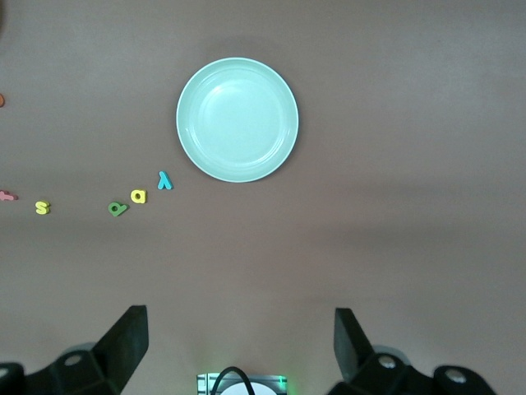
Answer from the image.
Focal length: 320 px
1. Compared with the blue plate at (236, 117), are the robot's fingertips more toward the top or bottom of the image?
Bottom.
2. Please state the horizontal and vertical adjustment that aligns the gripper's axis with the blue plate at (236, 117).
3 centimetres to the left, 15 centimetres up.
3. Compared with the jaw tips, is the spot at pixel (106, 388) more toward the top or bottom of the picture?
Bottom.
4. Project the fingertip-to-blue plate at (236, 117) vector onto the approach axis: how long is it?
39 centimetres.
